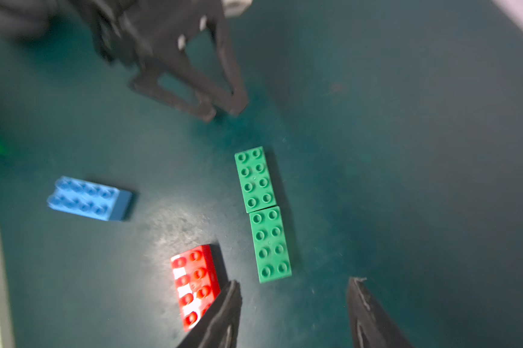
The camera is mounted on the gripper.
Is the green lego brick at (271, 251) wider than a width of 2 cm? Return a boolean.
Answer: true
In the picture, would the green lego brick at (271, 251) be moved right or left to get to the blue brick at (84, 198)?
Answer: left
Up or down in the image: which way must the green lego brick at (271, 251) move to reach the blue brick at (84, 198)?
Answer: up
